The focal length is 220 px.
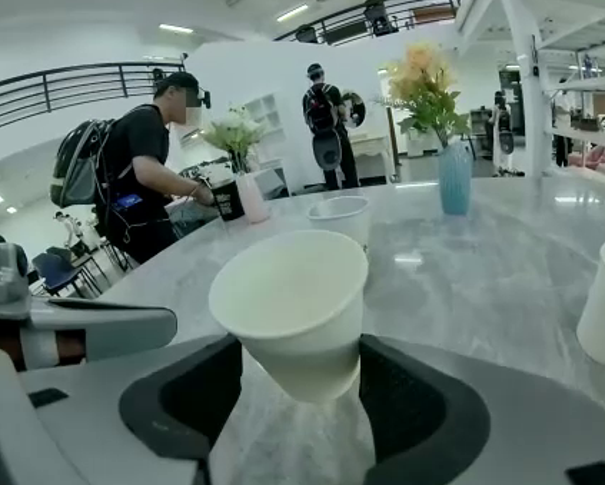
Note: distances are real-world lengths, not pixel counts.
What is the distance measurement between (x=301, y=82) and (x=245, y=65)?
3.709 ft

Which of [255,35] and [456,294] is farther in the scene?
[255,35]

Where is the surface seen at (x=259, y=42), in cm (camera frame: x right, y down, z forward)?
(-73.2, -342.4, 282.8)

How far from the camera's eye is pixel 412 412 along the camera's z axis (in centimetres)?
6.4

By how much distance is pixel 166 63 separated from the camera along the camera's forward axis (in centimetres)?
333.9

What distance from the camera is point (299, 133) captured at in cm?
333.1

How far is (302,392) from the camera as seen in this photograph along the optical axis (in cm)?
11.1

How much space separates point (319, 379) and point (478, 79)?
5.55 meters

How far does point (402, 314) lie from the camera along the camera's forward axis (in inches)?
7.69

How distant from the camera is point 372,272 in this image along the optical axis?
265 millimetres

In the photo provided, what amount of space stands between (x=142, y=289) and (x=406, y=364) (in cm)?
47.1

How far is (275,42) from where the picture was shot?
2779 mm

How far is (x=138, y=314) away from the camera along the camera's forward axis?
0.392 ft

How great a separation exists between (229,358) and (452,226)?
1.179ft

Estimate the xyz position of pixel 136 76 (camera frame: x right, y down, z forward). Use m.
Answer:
(-3.264, -3.228, 2.928)

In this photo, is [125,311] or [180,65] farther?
[180,65]

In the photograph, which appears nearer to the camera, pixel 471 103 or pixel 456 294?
pixel 456 294

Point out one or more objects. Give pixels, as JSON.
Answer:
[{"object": "cup", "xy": [291, 298]}]
